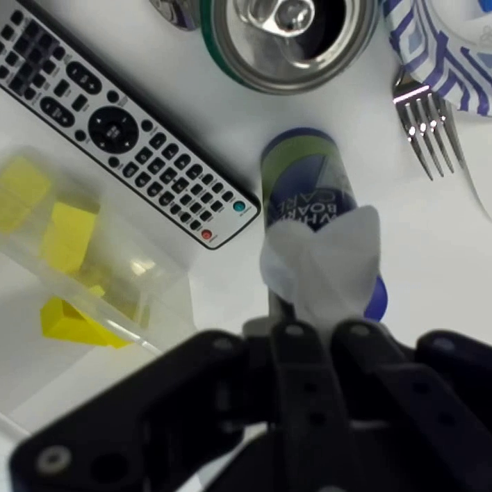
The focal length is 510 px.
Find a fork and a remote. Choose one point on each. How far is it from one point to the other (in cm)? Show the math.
Fork: pixel (423, 121), depth ≈ 29.8 cm
Remote: pixel (109, 125), depth ≈ 29.6 cm
Difference across the image ≈ 18.3 cm
Depth difference = 29.8 − 29.6 = 0.2 cm
Total distance = √(difference across the image² + depth difference²) = √(18.3² + 0.2²) = 18.3 cm
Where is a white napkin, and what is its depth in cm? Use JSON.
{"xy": [331, 267], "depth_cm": 15.6}
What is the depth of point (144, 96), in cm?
30.6
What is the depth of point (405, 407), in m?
0.092
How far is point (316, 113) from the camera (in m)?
0.306
